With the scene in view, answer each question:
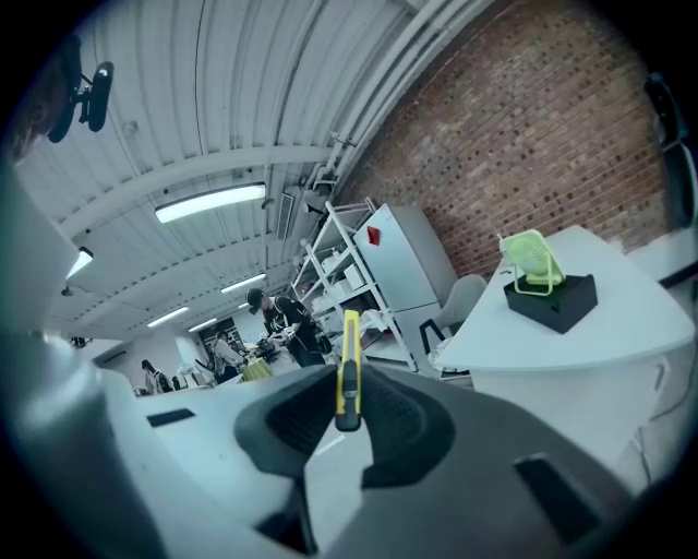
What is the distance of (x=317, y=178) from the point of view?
1.991 metres

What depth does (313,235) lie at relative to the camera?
11.239 ft

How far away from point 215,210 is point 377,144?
7.684 feet

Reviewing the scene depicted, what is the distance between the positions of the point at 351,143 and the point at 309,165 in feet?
2.575

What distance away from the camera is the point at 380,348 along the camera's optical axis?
220.8cm

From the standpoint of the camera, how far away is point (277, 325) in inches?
63.36

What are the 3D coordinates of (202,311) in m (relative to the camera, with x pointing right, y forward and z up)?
(-4.645, 4.147, -0.917)

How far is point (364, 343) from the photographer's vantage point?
2.543 m

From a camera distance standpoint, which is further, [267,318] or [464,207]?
[267,318]

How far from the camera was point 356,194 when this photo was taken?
220.8 centimetres

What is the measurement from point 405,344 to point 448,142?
1.956 meters

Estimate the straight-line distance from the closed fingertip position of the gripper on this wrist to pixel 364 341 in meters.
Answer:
2.627

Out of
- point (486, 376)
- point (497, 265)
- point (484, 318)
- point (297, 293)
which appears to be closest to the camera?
point (486, 376)

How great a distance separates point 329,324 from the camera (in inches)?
106.13

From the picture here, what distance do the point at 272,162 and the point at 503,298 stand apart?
7.486 ft

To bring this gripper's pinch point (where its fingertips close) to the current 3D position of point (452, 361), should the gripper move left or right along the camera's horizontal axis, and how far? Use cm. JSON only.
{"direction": "right", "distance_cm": 28.4}

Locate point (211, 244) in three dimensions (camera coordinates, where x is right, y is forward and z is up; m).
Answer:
(-2.476, 2.401, 0.686)

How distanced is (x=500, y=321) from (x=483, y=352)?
15.0 cm

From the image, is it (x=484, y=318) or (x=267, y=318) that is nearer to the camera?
(x=484, y=318)

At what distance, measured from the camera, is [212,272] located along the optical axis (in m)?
3.159

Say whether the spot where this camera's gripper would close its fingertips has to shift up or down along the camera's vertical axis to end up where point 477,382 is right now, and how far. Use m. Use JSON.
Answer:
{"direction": "down", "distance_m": 0.222}

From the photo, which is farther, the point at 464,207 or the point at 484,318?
the point at 464,207

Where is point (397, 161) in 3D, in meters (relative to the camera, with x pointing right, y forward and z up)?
(0.516, 1.533, 1.324)

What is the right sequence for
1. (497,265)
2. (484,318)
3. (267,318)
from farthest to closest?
(267,318), (497,265), (484,318)

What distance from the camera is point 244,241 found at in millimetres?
2893

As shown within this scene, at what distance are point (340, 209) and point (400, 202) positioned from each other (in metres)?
0.685

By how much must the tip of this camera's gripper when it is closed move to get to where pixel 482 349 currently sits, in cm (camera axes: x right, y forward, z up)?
(35.7, 24.5, -12.5)
